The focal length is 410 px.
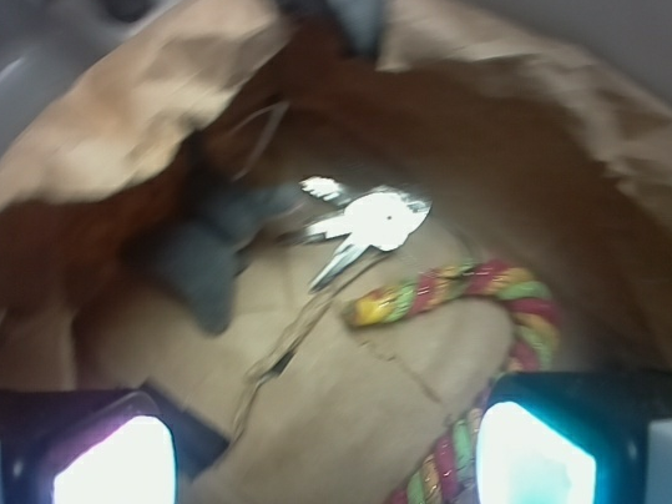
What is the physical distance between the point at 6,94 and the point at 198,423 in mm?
302

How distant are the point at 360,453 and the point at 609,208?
14.7cm

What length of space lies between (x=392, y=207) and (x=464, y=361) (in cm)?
8.2

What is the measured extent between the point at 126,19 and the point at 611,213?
28.0 centimetres

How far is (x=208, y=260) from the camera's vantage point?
165mm

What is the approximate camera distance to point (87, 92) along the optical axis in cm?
10.8

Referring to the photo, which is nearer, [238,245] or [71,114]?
[71,114]

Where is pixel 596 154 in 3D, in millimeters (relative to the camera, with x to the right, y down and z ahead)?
(85, -32, 135)

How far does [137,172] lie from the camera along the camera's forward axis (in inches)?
3.78

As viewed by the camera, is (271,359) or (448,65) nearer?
(448,65)

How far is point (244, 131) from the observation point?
20.4cm

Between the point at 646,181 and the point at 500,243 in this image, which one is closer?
the point at 646,181

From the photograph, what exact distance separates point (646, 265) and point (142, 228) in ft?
0.707

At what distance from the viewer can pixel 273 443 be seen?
0.589 feet

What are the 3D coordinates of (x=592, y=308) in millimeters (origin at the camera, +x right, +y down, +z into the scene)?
(125, 27, 202)

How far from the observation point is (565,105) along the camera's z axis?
0.127m

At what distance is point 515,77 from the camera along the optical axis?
0.125 metres

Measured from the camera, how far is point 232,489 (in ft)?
0.563

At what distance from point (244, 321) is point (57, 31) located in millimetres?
255

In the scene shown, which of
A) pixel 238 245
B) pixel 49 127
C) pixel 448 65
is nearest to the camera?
pixel 49 127

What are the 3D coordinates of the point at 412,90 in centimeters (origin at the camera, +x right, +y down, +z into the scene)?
(3.1, -6.6, 17.1)

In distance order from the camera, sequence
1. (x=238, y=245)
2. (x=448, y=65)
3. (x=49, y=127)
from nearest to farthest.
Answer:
(x=49, y=127), (x=448, y=65), (x=238, y=245)

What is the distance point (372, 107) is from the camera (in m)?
0.191
